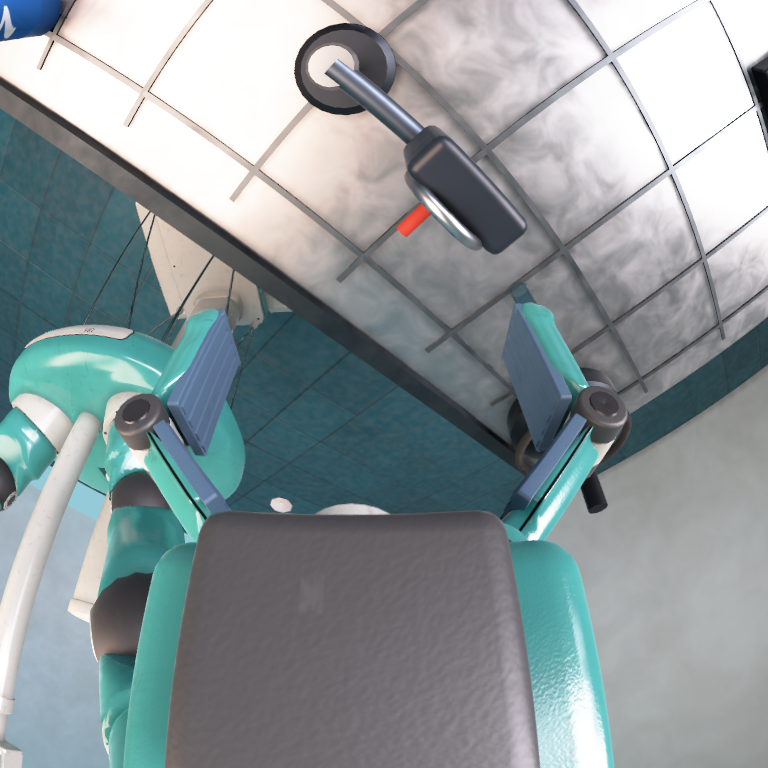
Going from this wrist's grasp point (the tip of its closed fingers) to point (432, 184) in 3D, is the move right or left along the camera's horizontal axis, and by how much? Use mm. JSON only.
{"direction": "right", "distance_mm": 35}

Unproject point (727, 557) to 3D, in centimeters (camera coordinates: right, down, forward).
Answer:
(199.4, 100.7, 154.9)

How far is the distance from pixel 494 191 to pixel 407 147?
3.11 inches

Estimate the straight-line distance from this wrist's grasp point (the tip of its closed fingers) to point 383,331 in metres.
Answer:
0.461

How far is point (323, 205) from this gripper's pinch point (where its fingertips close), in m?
0.382

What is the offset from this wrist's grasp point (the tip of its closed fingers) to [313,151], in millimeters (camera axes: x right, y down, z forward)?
(-77, -251, 268)

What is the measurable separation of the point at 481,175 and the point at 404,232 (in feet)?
0.294

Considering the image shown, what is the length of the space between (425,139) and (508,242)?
0.290ft

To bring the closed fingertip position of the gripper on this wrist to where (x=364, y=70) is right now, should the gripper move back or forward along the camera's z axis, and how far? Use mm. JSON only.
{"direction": "forward", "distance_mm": 187}

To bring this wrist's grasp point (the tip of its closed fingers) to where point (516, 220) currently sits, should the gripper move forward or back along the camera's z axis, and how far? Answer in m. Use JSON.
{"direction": "forward", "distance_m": 0.102}

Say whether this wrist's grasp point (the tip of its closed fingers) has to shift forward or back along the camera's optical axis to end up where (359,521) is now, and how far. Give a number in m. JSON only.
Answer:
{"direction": "back", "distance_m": 0.099}

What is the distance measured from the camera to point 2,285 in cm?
131.1

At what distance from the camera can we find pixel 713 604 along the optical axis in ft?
4.825

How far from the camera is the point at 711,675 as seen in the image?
123.3cm

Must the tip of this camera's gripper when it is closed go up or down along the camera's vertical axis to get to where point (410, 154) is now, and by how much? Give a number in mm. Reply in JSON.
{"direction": "up", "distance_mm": 131}

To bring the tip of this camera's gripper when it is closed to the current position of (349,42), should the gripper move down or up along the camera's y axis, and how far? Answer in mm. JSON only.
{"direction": "up", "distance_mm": 328}

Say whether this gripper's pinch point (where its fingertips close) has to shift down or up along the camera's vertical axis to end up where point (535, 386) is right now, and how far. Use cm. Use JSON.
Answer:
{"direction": "down", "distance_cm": 1.9}

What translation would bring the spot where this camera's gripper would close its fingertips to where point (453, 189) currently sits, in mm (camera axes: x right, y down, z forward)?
(48, -102, 90)

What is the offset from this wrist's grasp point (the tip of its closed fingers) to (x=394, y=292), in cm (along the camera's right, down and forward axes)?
(2.0, -10.9, 41.0)

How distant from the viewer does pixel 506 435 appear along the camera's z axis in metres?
0.778
